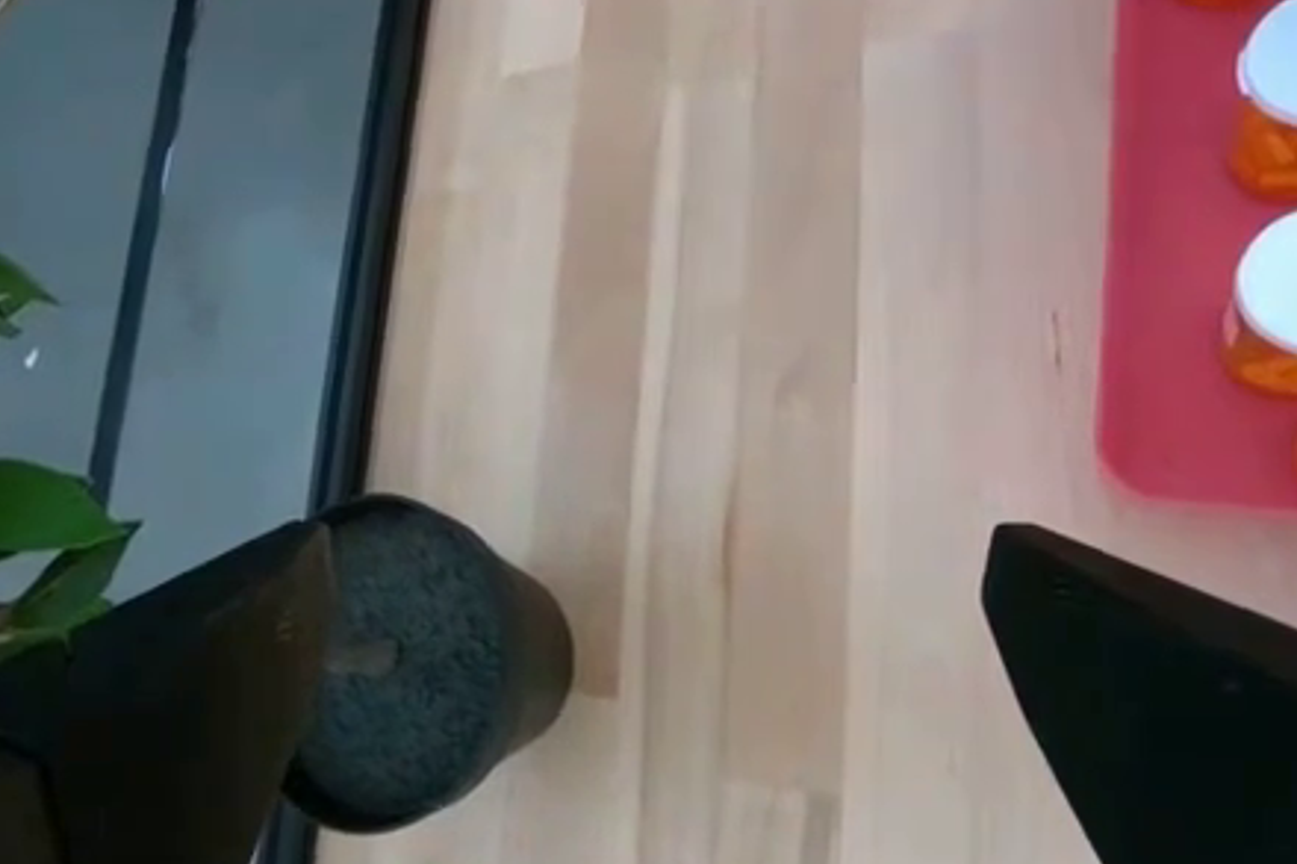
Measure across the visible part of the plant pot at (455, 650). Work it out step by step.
Physical span ≈ 10.2 cm
Edges: (417, 817), (457, 521)
Span in pixels = √((457 − 417)² + (817 − 521)²) = 299 px
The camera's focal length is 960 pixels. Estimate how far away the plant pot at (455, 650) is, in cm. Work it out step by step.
Distance = focal length × physical span / span in pixels = 960 × 10.2 / 299 = 32.7 cm
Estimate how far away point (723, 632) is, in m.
0.388
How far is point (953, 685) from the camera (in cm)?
34.7
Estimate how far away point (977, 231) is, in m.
0.384
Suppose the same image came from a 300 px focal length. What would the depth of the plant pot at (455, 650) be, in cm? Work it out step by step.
Distance = focal length × physical span / span in pixels = 300 × 10.2 / 299 = 10.2 cm
